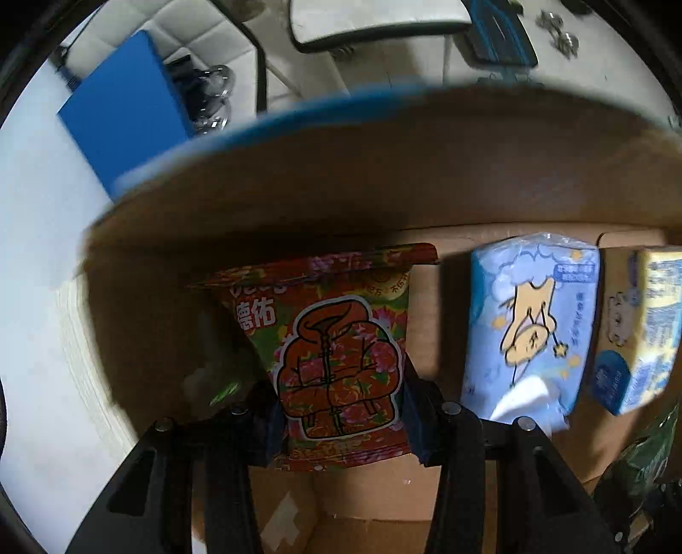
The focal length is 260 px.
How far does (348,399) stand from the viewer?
0.309 ft

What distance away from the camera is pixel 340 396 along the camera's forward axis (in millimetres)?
94

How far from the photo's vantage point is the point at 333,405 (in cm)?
9.4

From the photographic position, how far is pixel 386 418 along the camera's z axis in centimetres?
9.7

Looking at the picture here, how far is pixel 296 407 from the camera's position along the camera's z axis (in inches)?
3.64

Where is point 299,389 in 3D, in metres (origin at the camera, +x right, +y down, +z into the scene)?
(-0.016, 0.037, 0.091)

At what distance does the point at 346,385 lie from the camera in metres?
0.093

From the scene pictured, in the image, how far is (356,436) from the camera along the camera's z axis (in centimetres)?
9.7

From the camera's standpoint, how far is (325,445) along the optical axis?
9.6cm

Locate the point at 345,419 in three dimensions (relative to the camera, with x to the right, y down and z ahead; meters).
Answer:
(0.001, 0.052, 0.096)

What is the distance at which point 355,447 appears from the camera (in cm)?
9.8
